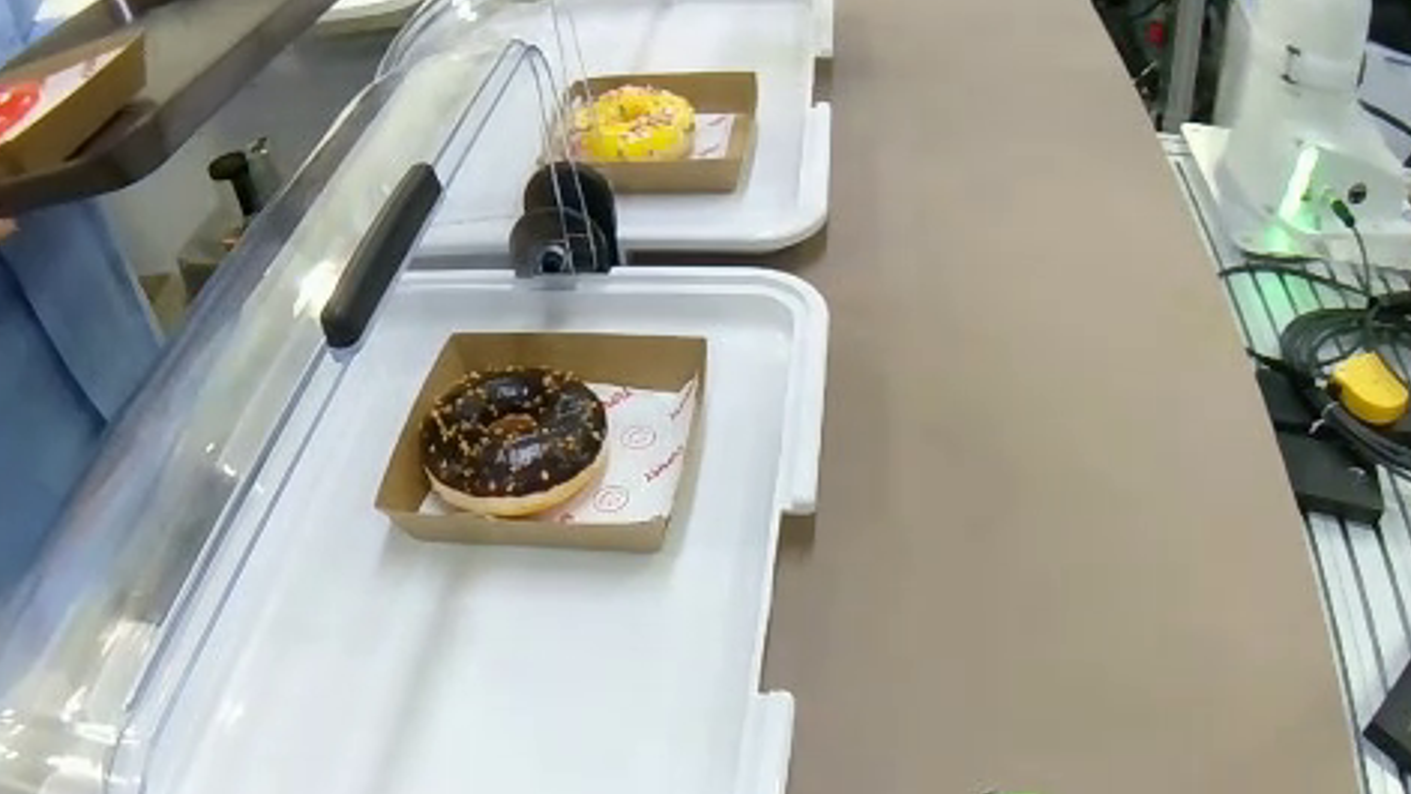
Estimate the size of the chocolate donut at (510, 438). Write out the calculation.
Real span ≈ 8.8 cm
Edge pixels: (423, 443), (603, 443)
Span in the image = 603 - 423 = 180 px
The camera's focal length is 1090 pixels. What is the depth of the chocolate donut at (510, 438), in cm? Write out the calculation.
Distance = focal length · real span / span in the image = 1090 · 8.8 / 180 = 53.3 cm
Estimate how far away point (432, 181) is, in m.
0.375
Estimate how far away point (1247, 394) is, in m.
0.517
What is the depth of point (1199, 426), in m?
0.507
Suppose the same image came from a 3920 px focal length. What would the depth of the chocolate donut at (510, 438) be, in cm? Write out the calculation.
Distance = focal length · real span / span in the image = 3920 · 8.8 / 180 = 191.6 cm
